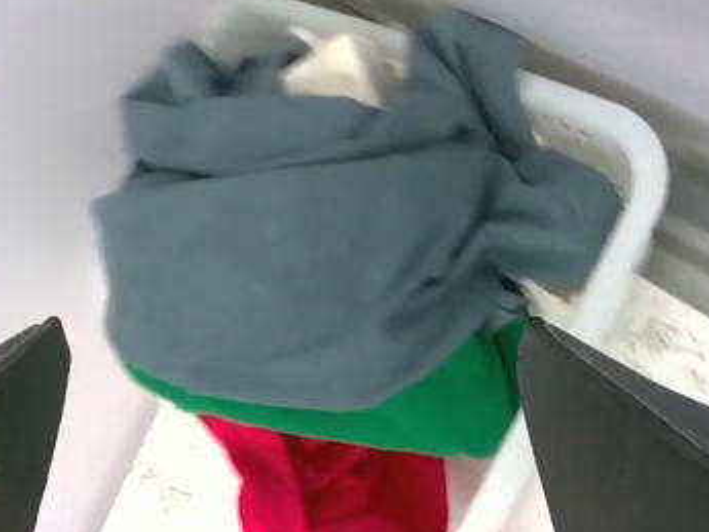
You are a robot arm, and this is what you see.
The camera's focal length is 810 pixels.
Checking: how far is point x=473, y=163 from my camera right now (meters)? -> 0.368 meters.
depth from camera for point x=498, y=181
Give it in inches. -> 14.8 inches.
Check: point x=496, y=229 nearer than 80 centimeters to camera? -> Yes.
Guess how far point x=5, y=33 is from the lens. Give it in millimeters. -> 462 millimeters.
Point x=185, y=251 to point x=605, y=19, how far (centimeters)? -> 21.6 centimeters.
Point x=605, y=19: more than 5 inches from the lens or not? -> Yes.
